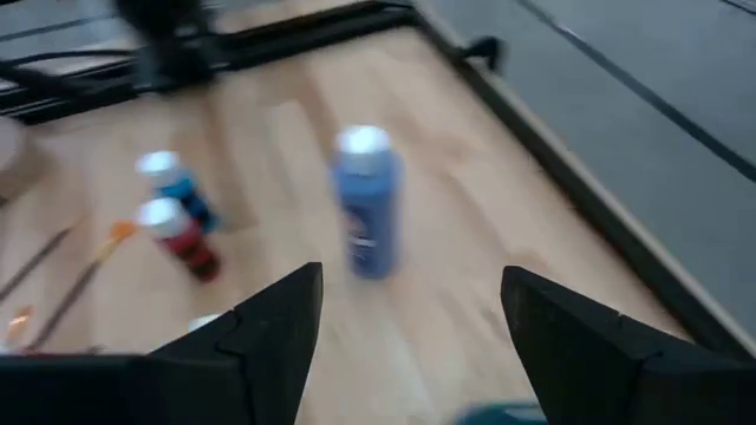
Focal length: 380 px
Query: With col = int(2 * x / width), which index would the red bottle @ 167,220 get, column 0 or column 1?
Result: column 0
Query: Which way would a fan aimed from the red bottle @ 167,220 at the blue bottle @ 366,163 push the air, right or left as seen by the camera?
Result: right
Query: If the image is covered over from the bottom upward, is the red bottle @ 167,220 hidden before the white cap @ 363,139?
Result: yes
